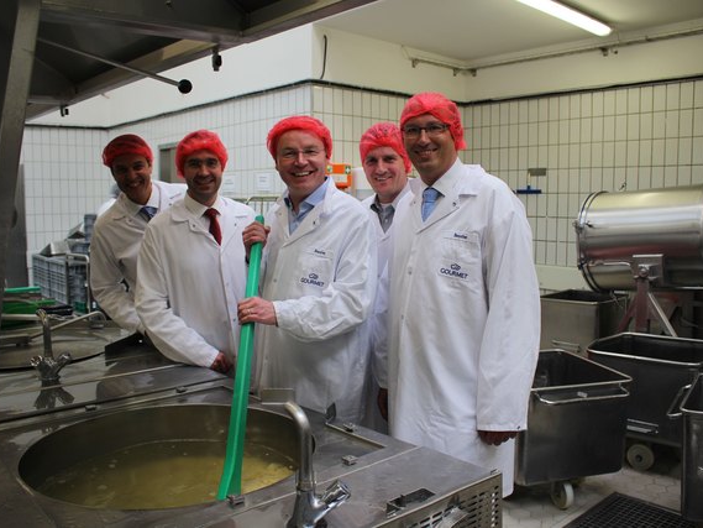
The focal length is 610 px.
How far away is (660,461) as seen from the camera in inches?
125

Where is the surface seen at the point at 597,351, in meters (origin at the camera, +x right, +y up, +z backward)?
(1.27, -0.45, -3.14)

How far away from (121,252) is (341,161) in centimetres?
245

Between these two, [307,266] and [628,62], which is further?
[628,62]

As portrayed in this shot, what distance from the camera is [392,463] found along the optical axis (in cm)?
115

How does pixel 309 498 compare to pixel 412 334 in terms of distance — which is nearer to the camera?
pixel 309 498

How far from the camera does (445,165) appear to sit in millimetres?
1824

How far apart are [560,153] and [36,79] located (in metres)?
3.98

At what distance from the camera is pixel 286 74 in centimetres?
469

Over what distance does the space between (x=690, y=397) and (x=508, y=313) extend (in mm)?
1341

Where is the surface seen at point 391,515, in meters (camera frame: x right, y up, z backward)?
(0.06, -0.39, -0.95)

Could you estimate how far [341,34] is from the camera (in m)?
4.69

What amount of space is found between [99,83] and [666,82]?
13.0 ft

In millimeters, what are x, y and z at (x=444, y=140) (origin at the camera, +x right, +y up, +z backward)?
(274, 365, -1802)

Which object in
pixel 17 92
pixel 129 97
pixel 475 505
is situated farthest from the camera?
pixel 129 97

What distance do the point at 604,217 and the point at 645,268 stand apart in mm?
403

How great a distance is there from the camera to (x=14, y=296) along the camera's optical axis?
10.3ft

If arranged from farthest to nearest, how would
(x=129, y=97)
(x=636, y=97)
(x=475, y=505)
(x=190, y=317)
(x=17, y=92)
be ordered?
(x=129, y=97), (x=636, y=97), (x=190, y=317), (x=17, y=92), (x=475, y=505)

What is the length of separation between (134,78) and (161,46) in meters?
0.33

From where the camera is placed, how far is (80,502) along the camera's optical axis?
1.30 m

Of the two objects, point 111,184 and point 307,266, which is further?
point 111,184

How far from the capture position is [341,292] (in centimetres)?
176

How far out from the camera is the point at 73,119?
713 cm
